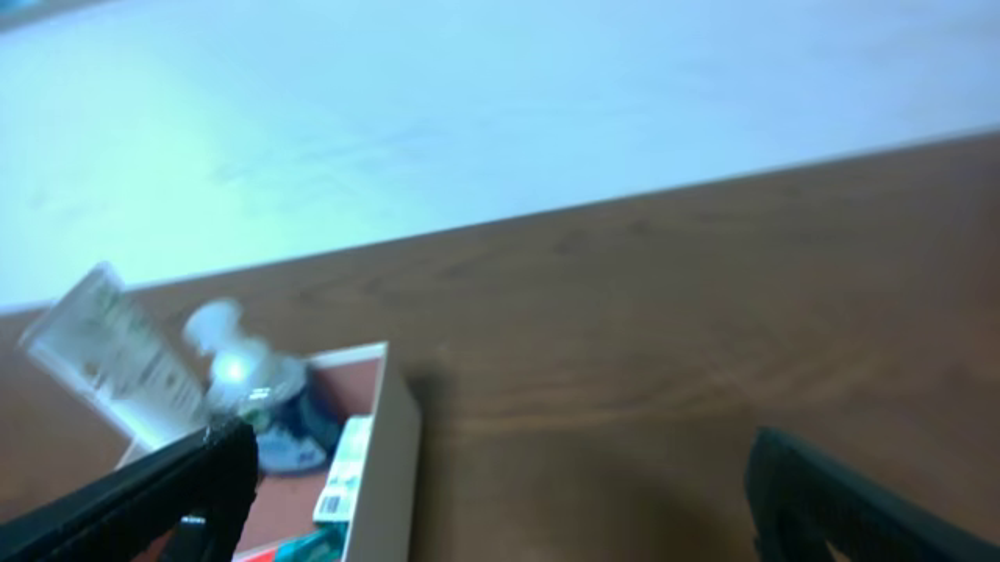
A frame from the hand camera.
Relative to my gripper, is the small bottle @ column 266, row 389 on the left or the right? Left
Checking: how far is the small bottle @ column 266, row 389 from my camera right now? Report lengths in centimetres. 36.0 cm
